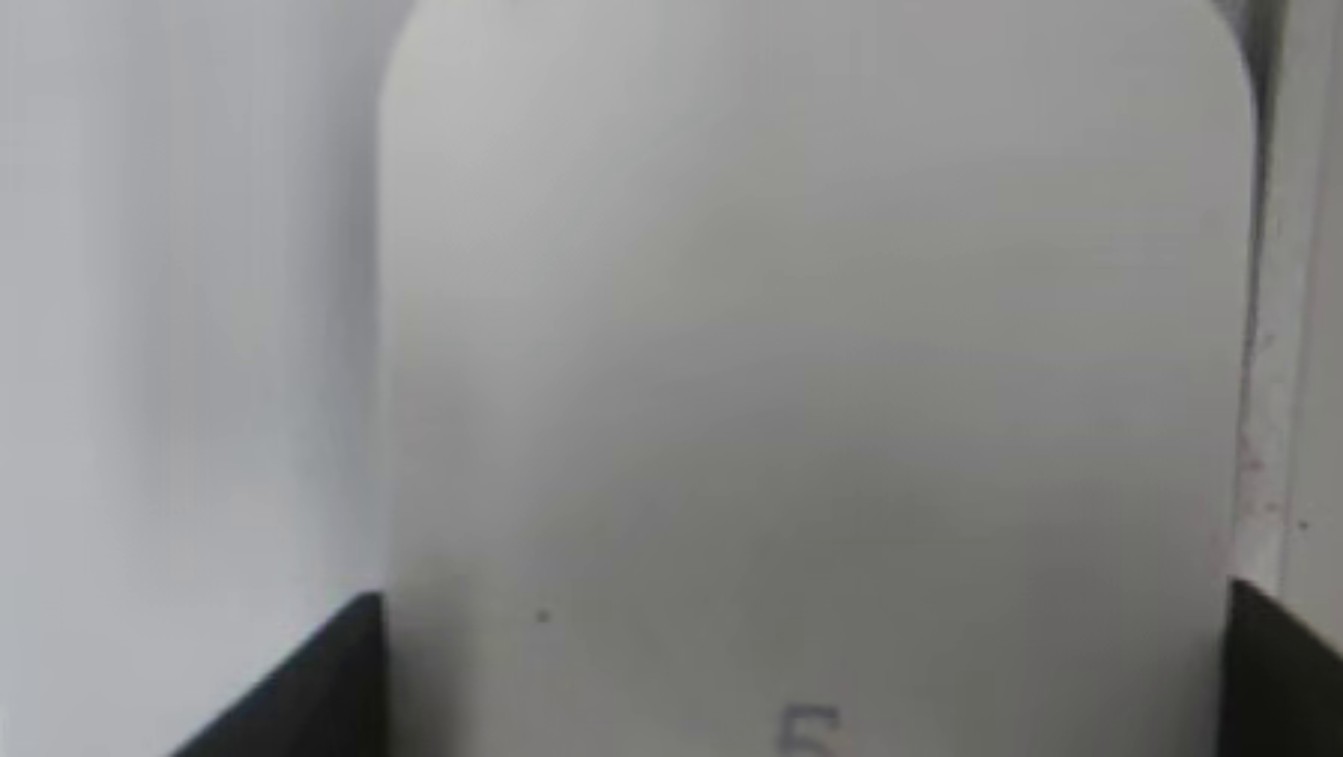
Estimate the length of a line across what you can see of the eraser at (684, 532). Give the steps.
Actual span ≈ 5.9 cm
Endpoints: (389, 527), (1223, 542)
Span in the image = √((1223 − 389)² + (542 − 527)²) = 834 px
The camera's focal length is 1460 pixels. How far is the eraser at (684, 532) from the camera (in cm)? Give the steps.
Depth = focal length × actual span / span in the image = 1460 × 5.9 / 834 = 10.3 cm
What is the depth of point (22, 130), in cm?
13.7
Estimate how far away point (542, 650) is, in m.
0.104
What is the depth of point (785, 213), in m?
0.100
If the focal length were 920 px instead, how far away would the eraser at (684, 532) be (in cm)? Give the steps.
Depth = focal length × actual span / span in the image = 920 × 5.9 / 834 = 6.5 cm
